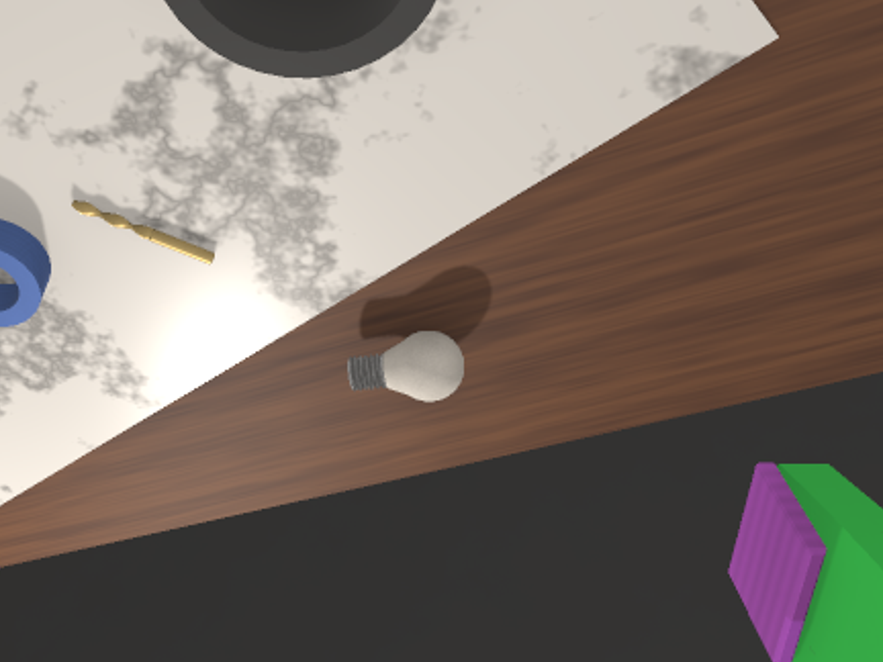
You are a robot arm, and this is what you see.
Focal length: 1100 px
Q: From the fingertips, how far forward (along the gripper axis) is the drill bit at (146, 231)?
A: 34.0 cm.
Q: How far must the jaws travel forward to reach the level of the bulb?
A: 31.9 cm.
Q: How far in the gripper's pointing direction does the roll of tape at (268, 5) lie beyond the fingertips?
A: 28.9 cm.
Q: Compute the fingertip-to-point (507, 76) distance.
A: 32.3 cm.
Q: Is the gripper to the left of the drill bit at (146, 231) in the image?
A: No.
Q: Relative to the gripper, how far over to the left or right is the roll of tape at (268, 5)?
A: Left 1.5 cm.
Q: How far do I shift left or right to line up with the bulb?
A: Right 4.7 cm.
